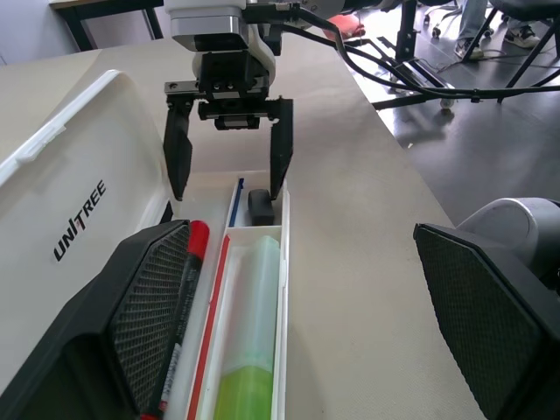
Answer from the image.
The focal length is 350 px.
Is it the case that pixel <496, 373> lies farther from the camera than pixel <255, 236>? (yes/no) -> No.
Is it the case that pixel <276, 229> lies farther from the camera than pixel <194, 388>? (yes/no) -> Yes.
Is it the case that pixel <330, 171> lies farther from the camera than pixel <345, 399>? (yes/no) -> Yes.
If you measured straight from pixel <345, 399> to pixel <330, 171> with a ruler, what would you get? Tell me briefly. -> 18cm or so.
How far is pixel <305, 191> from where the picture was taken? Tell me briefly. -> Approximately 27cm.
how far away is pixel <496, 373> from pixel <305, 191>
Answer in a sentence. -> I get 21cm.
Give an estimate of the distance between pixel <255, 236> and pixel <194, 388>. Answer in a sentence. -> The distance is about 10cm.
